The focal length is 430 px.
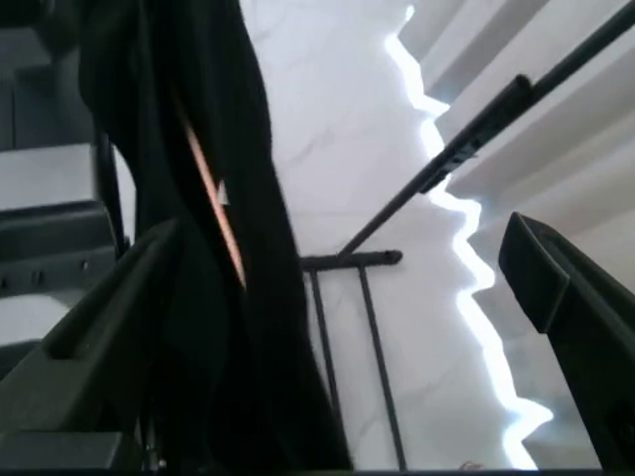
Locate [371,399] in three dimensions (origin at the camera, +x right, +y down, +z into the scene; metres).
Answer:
(0.138, 0.421, 1.105)

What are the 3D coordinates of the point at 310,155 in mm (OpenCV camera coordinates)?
(-23, -246, 1271)

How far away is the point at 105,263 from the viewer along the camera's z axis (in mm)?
337

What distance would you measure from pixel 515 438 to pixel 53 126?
1.269 meters

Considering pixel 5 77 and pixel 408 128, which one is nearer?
pixel 5 77

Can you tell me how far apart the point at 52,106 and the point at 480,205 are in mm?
1203

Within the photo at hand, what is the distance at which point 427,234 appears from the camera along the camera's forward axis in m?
1.294

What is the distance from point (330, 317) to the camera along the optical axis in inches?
45.13

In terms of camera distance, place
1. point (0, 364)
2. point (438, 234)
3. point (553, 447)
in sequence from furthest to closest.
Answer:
point (438, 234) > point (553, 447) > point (0, 364)

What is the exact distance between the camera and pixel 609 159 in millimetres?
910

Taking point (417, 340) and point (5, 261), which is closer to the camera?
point (5, 261)

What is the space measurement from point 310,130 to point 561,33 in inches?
26.83

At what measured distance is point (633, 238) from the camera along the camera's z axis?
2.831ft

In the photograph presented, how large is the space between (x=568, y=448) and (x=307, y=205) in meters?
0.894

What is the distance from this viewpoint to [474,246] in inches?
50.69

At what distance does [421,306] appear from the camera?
1219mm

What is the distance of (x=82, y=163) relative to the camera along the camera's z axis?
0.334 metres

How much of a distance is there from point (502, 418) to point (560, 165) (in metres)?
0.687

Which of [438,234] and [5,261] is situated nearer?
[5,261]

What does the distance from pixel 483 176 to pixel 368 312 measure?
0.510 metres

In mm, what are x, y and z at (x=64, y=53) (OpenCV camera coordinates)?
(-220, -160, 362)

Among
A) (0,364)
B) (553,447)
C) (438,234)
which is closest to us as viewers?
(0,364)

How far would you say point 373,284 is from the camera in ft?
3.961
